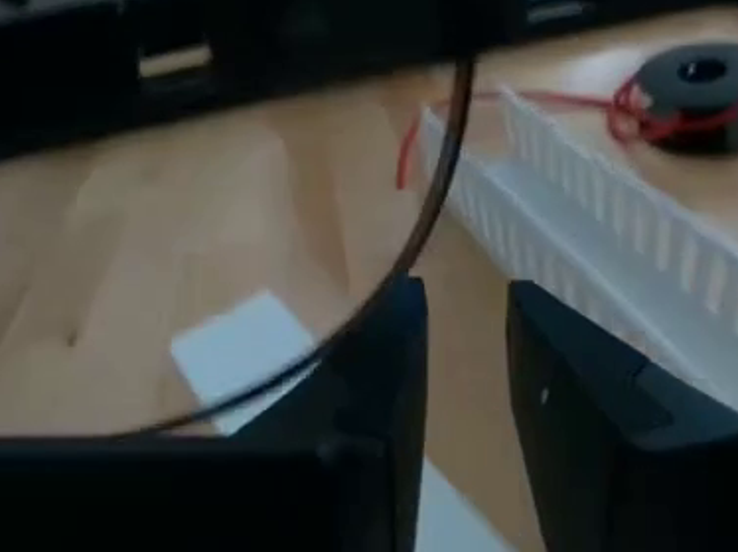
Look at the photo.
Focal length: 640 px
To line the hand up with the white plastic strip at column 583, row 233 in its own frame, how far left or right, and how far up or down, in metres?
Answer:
0.077 metres to the right, then 0.064 metres down
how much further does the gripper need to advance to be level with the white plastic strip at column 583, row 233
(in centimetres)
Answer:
17.9 centimetres
